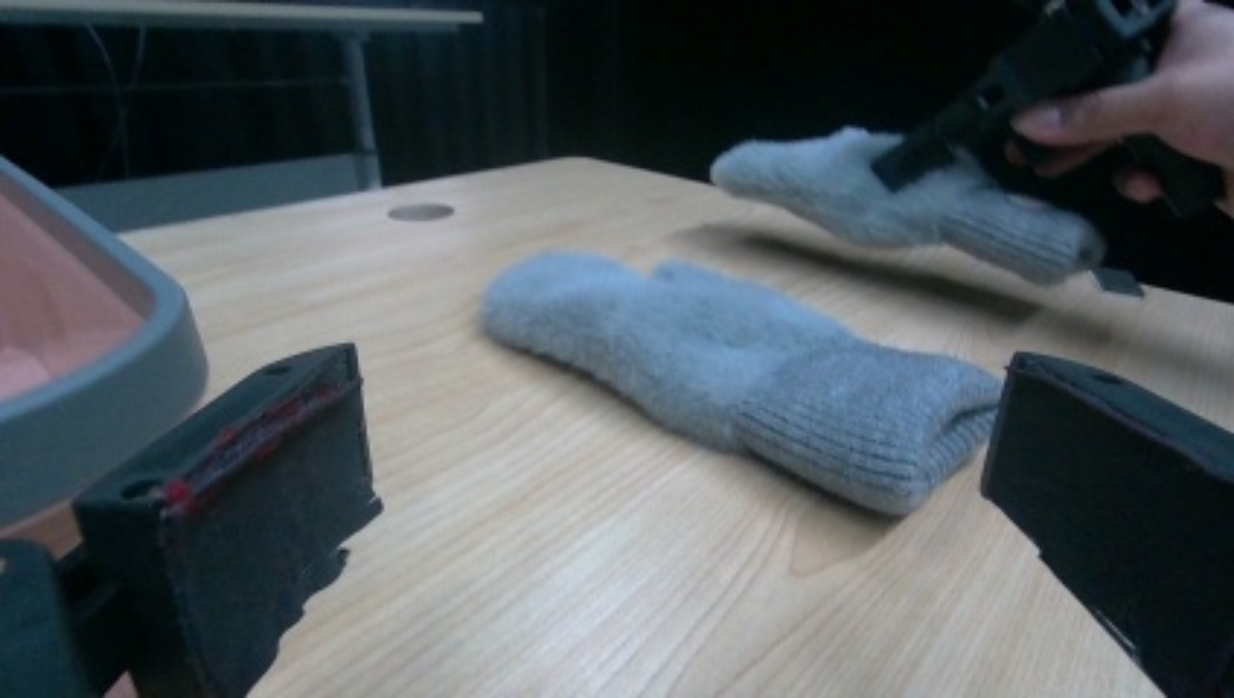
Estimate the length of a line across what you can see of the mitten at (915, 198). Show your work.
Actual span ≈ 21.0 cm
Edge pixels: (728, 152), (1103, 246)
Span in the image = √((1103 - 728)² + (246 - 152)²) = 387 px
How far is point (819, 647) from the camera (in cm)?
15.7
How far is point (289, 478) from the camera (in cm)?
7.1
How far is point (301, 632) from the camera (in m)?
0.156
